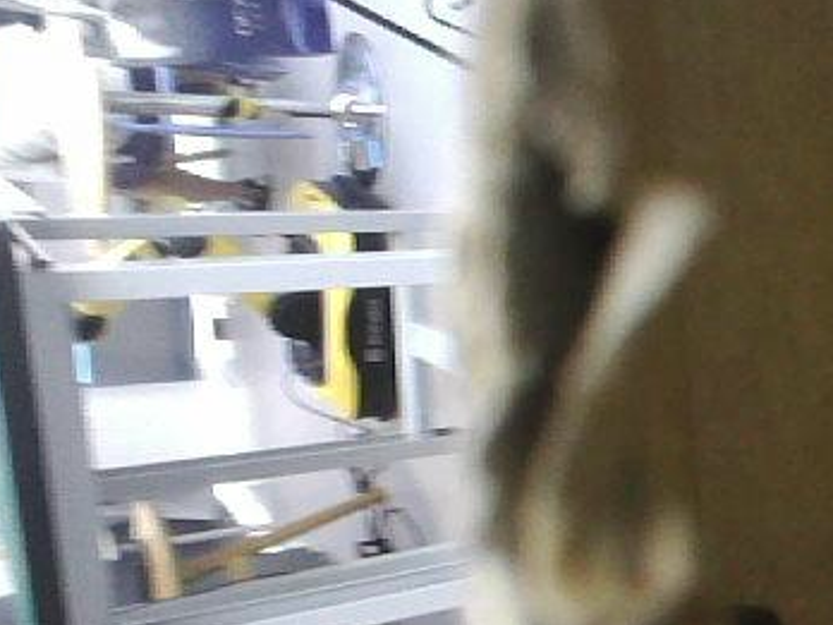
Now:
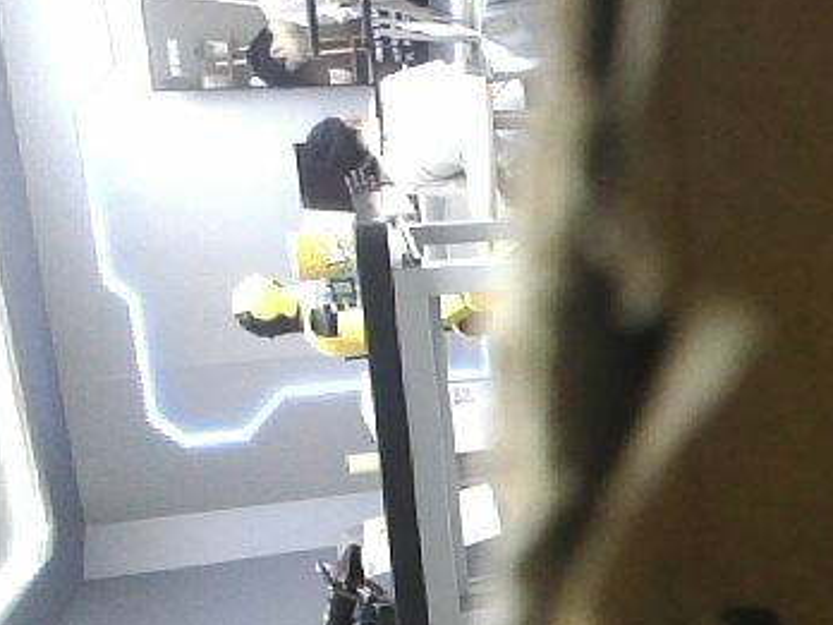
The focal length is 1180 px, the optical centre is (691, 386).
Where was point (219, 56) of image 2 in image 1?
out of view
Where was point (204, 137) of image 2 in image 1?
out of view
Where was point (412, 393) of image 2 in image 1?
[49, 409]
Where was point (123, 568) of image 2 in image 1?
out of view
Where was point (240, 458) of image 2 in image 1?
out of view
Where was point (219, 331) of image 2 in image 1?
out of view
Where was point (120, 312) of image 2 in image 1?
out of view
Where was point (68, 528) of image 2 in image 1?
out of view
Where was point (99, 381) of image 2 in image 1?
out of view
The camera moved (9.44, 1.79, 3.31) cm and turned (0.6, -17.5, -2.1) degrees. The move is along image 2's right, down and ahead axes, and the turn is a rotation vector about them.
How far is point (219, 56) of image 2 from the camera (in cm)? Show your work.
Same point in image 1: out of view, so can't triangulate
Depth ~ 454.3 cm
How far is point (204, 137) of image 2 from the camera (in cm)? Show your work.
Same point in image 1: out of view, so can't triangulate
Depth ~ 469.7 cm
